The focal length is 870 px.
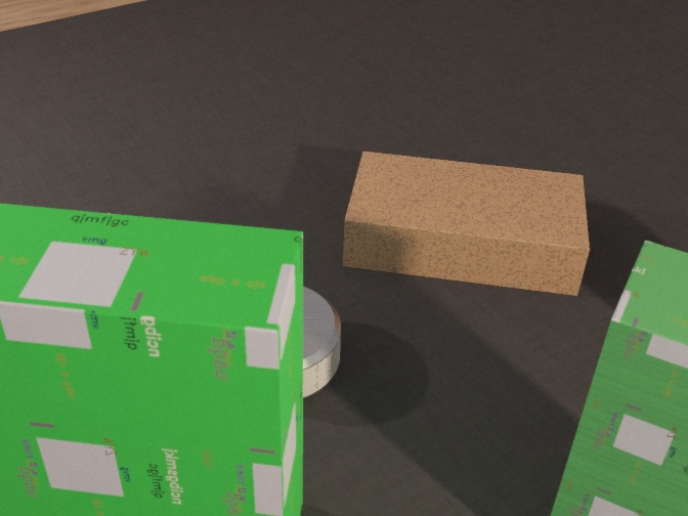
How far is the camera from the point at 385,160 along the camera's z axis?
696mm

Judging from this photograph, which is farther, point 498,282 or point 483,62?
point 483,62

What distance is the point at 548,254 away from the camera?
0.624 metres

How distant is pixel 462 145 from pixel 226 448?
1.606 feet

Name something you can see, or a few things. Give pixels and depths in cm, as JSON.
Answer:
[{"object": "box", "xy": [468, 222], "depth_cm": 63.5}]

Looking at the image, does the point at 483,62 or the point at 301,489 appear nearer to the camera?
the point at 301,489

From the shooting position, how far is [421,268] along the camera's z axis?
651mm

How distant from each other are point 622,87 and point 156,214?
19.44 inches

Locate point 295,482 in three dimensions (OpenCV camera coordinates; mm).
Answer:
(-25, 115, 446)

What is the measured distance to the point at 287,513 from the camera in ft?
1.379

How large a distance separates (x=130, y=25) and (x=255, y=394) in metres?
0.731

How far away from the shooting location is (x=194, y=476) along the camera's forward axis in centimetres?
39.0

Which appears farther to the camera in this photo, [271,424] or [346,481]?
[346,481]

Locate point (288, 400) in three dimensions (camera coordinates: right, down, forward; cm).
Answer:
(-2.4, 6.2, 38.0)

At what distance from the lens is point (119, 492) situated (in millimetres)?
405

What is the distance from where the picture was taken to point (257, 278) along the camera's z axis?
349mm

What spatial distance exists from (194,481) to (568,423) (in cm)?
26.2

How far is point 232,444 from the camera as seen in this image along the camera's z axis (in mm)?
372
